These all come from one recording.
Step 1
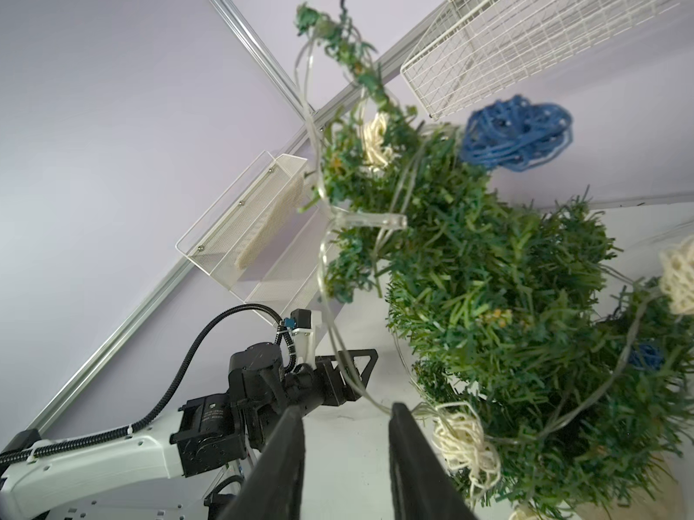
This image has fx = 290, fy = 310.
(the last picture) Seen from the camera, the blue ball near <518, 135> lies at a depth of 93 mm.
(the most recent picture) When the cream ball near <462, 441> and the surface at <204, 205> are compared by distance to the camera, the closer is the cream ball near <462, 441>.
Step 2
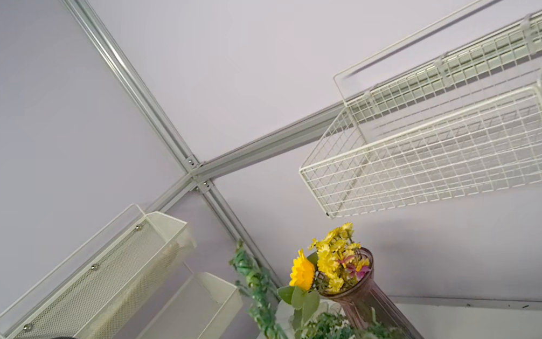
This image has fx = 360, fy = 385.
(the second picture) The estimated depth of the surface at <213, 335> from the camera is 709 mm.
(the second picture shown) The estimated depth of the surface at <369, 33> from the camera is 499 mm.
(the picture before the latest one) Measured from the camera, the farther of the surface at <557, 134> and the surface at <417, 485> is the surface at <557, 134>.
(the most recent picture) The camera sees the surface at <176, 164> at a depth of 896 mm.
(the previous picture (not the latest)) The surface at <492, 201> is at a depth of 124 mm.
